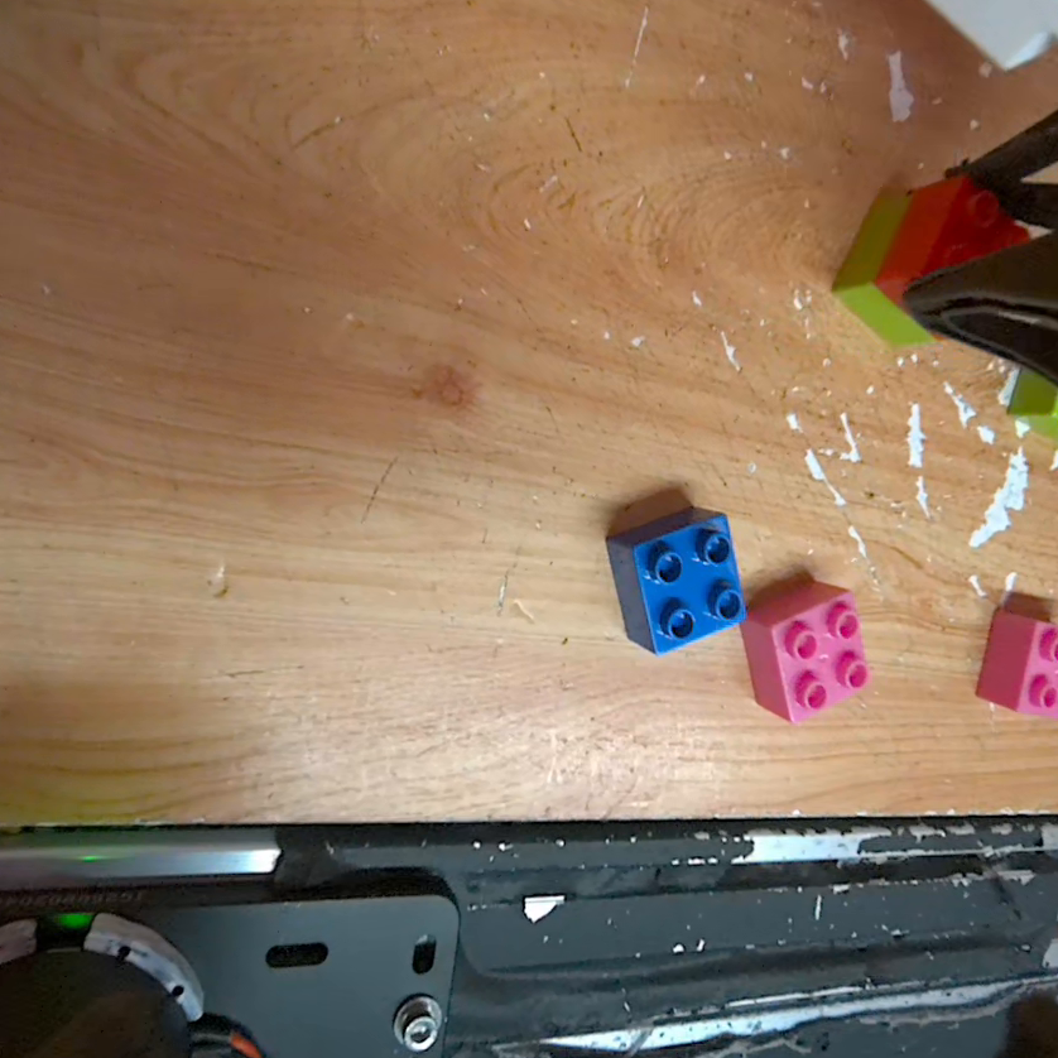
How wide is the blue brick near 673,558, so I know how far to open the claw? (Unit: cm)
3.5 centimeters wide.
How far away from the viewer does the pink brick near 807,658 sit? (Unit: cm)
26.1 centimeters, roughly.
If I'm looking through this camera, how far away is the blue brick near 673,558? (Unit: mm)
Depth: 240 millimeters.
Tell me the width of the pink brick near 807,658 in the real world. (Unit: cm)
Looks like 3.6 centimeters.
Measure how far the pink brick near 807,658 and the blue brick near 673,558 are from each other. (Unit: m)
Roughly 0.056 meters in a straight line.
